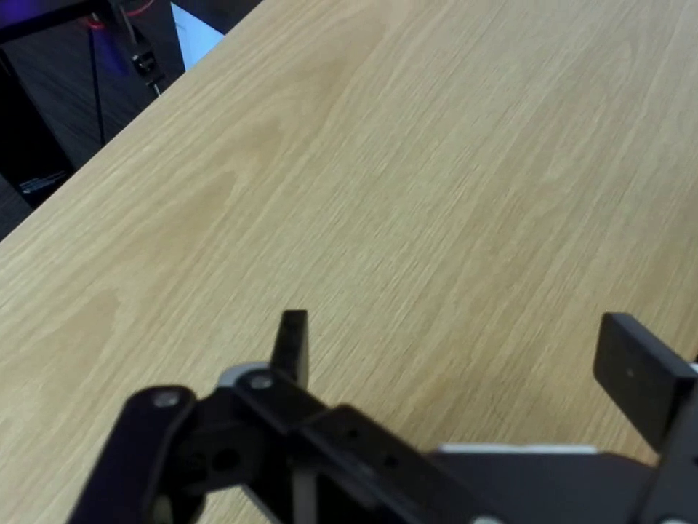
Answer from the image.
Compute the depth of the spot at pixel (57, 97) in camera coordinates.
about 127.5 centimetres
Tell me the distance from the viewpoint to the table at (445, 218).
about 42.7 centimetres
Determine whether the spot at pixel (89, 497) or the spot at pixel (408, 94) is closer to the camera.
the spot at pixel (89, 497)
Any idea how far the spot at pixel (89, 497) is from the table at (445, 218)?
about 37.1 centimetres
How far away does the spot at pixel (574, 65) sit from the point where this was shot?
about 50.6 centimetres
Can you estimate how far the spot at pixel (560, 219) is from the spot at pixel (232, 208)?
about 26.7 centimetres
Does the gap between the lens and the spot at pixel (560, 219) exceed 20 centimetres? (yes/no)
yes
